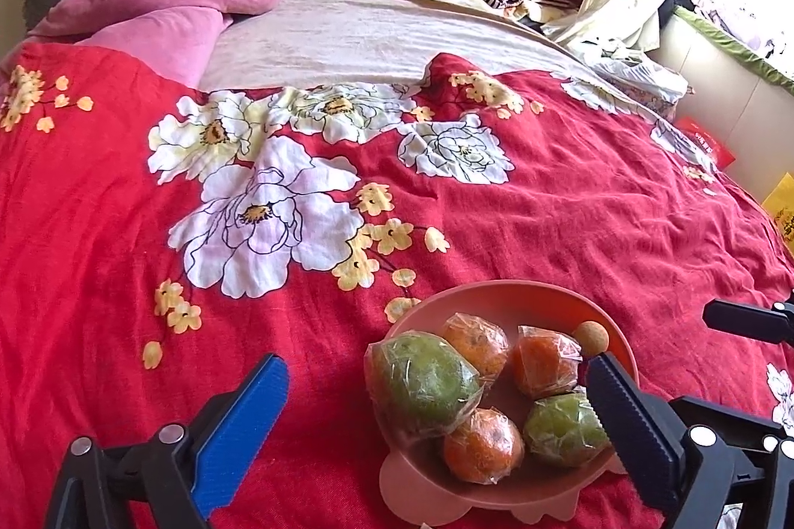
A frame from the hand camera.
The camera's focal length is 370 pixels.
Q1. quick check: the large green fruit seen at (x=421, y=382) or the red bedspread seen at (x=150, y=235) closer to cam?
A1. the large green fruit

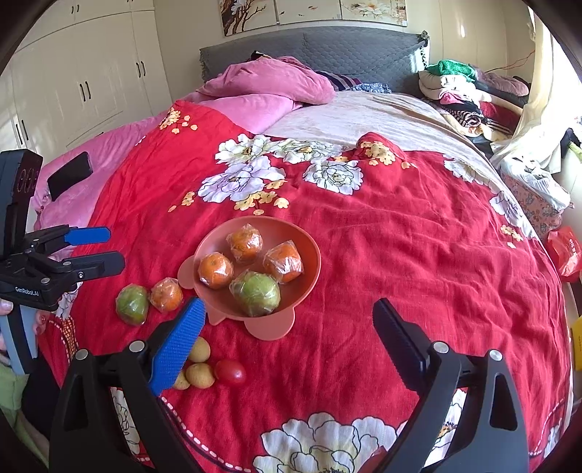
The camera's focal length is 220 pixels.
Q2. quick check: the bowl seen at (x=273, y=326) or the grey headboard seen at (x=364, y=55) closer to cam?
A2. the bowl

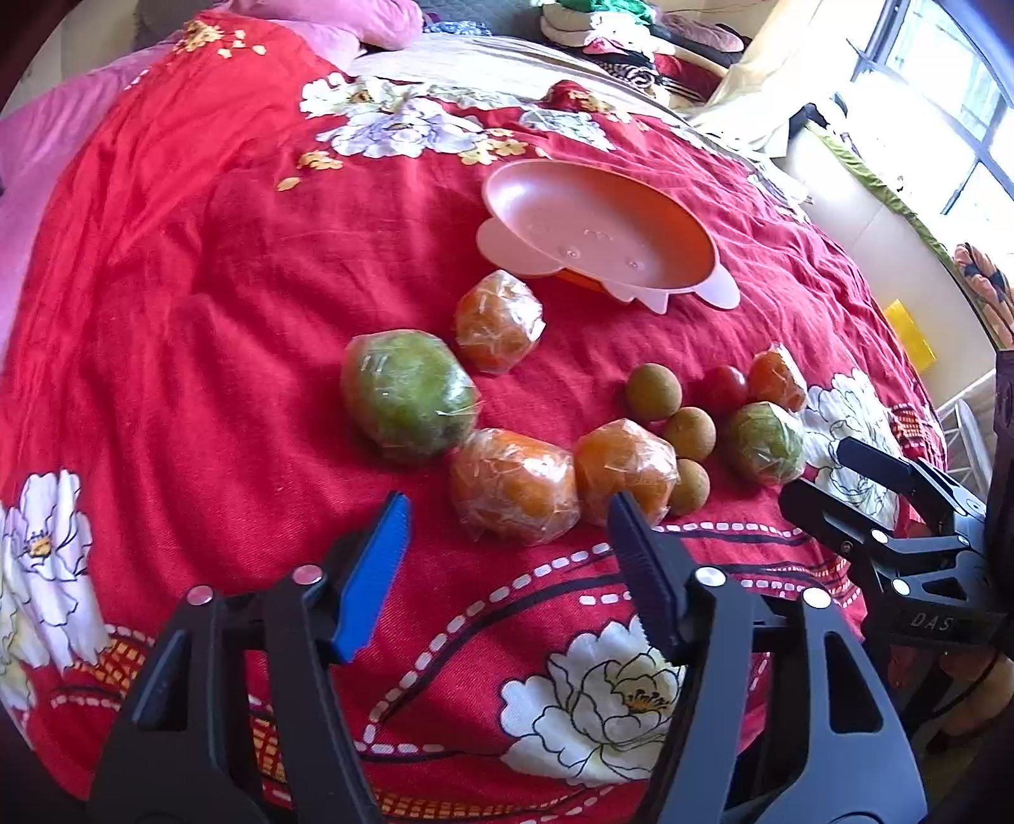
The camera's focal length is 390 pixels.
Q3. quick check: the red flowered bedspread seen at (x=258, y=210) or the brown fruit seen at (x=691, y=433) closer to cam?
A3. the brown fruit

